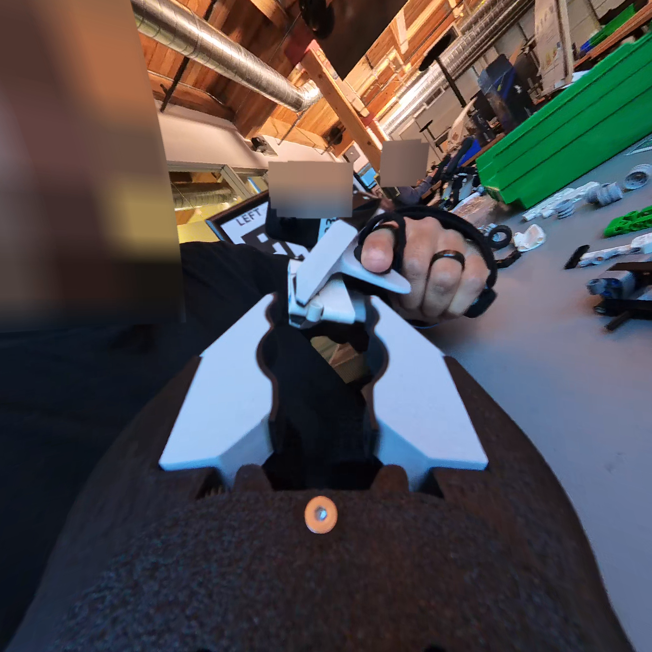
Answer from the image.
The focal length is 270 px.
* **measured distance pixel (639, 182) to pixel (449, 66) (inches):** 259.7
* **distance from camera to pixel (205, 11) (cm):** 256.0
